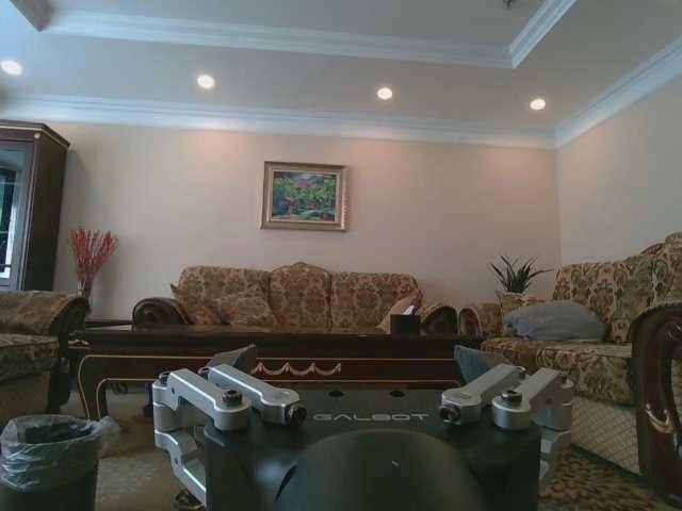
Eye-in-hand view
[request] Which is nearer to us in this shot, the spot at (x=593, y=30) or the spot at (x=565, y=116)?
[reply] the spot at (x=593, y=30)
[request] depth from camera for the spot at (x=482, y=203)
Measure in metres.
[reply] roughly 4.08 m
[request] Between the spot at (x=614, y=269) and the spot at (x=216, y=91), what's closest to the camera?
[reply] the spot at (x=614, y=269)
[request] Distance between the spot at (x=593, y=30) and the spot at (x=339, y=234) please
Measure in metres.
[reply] roughly 2.42 m
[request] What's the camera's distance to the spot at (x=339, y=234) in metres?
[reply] roughly 3.90 m
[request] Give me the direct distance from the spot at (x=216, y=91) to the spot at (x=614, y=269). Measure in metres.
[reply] roughly 3.30 m
